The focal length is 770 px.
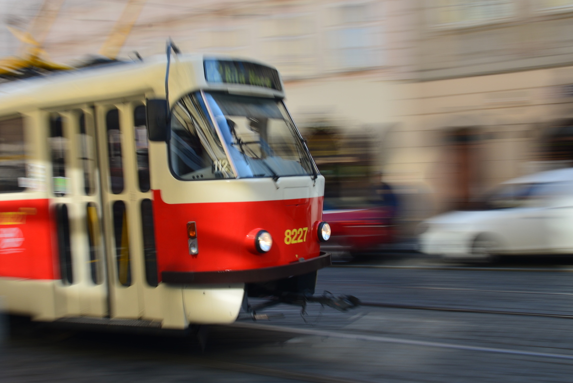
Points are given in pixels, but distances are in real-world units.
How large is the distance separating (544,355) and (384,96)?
48.6 ft

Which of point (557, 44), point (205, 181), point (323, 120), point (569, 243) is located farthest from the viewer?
point (323, 120)

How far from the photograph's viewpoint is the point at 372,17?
20942 millimetres

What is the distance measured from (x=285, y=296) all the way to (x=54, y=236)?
7.73 ft

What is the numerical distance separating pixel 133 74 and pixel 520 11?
552 inches

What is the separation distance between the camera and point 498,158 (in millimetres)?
19050

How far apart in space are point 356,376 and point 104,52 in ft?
17.0

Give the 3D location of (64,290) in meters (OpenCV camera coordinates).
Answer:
(-2.18, 0.97, 7.50)

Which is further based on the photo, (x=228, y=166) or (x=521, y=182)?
(x=521, y=182)

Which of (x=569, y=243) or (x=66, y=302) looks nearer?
(x=66, y=302)

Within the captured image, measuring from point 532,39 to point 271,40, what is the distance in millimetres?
7761

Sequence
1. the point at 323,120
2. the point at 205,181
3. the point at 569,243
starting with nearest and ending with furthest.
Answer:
the point at 205,181, the point at 569,243, the point at 323,120

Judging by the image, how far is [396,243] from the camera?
50.5 feet

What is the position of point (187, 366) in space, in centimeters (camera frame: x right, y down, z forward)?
(-87, 153, 677)

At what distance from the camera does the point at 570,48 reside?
1792 cm

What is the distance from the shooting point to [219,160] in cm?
651

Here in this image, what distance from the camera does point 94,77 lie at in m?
7.15

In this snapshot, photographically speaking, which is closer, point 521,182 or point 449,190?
point 521,182

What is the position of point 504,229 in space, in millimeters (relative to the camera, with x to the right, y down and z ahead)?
(3558, 615, 12931)

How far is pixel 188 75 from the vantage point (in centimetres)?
663

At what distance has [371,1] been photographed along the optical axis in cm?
2088

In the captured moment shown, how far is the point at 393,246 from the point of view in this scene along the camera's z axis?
15.2 metres

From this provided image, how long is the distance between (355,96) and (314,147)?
185 centimetres
